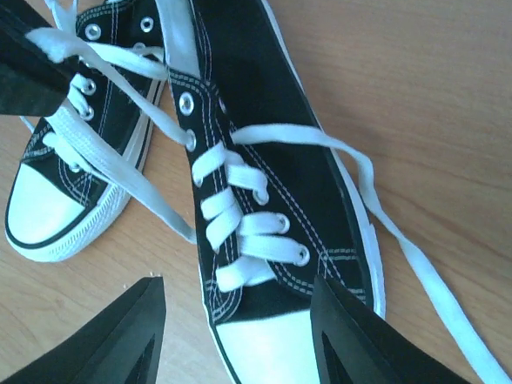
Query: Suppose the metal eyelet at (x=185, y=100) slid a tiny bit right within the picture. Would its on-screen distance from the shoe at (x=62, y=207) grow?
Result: yes
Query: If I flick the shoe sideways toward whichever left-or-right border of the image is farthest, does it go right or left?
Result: right
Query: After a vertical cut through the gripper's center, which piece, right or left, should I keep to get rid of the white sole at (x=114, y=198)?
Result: right
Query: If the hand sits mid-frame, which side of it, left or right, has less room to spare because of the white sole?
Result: left
